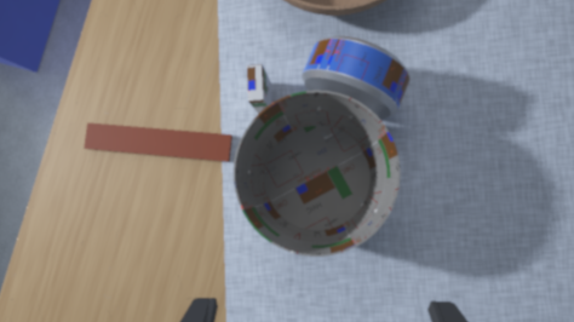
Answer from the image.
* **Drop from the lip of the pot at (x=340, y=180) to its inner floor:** 82 mm
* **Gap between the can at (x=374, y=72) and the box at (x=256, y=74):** 32 mm
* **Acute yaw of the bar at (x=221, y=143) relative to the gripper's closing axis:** 5 deg
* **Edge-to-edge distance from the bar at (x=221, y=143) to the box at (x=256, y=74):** 33 mm
